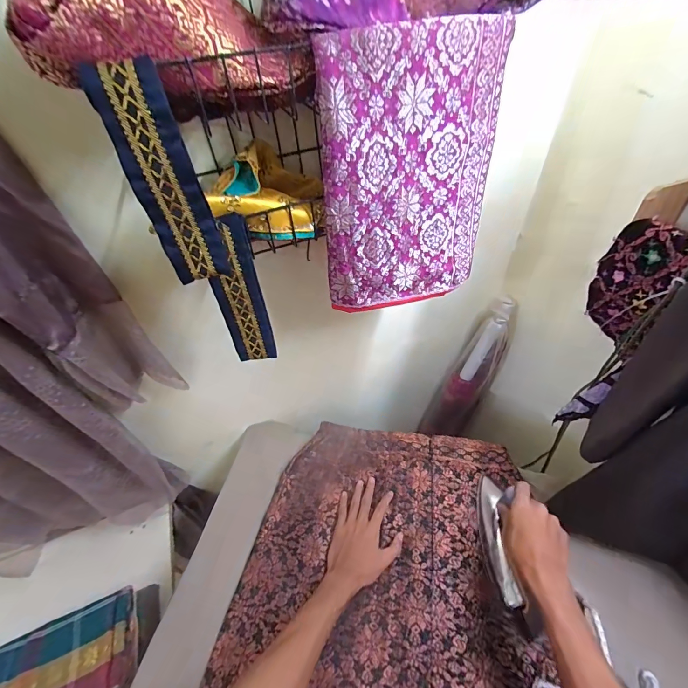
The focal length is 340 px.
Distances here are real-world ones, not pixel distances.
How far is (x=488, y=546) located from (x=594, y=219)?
1.906 ft

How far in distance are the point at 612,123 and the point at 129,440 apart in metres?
0.902

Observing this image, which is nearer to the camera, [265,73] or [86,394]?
[265,73]

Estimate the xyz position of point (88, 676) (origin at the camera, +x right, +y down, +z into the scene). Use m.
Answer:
(-0.389, 0.507, 0.515)

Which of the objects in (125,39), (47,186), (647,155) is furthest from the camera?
(647,155)

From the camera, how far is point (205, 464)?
0.751 metres

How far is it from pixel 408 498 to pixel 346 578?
0.181 m

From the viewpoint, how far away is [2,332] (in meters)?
0.382

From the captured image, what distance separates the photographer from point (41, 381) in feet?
1.418

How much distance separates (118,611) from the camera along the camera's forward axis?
1.872ft

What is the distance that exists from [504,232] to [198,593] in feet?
2.860

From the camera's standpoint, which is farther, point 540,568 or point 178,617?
point 178,617

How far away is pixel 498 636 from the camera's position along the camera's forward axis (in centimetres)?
46.8

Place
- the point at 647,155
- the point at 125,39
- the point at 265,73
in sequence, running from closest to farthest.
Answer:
the point at 125,39
the point at 265,73
the point at 647,155

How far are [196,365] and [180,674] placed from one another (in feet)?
1.438

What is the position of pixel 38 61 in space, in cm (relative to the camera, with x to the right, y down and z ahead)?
(-20.9, -19.3, 23.1)

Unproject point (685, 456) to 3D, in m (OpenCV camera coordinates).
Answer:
(0.401, 0.132, 0.396)

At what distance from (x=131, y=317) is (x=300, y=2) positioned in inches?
15.61

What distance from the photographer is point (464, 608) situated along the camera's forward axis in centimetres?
49.4

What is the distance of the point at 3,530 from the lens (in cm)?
60.4

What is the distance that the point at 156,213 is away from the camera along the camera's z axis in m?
0.296

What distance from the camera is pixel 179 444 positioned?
0.702 meters
